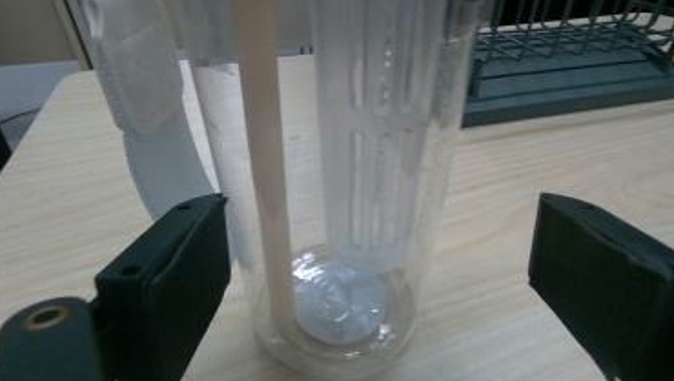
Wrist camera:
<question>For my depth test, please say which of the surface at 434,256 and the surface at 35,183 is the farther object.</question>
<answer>I'd go with the surface at 35,183.</answer>
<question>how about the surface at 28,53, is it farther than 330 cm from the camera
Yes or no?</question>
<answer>No</answer>
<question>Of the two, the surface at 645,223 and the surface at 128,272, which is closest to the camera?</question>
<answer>The surface at 128,272, I think.</answer>
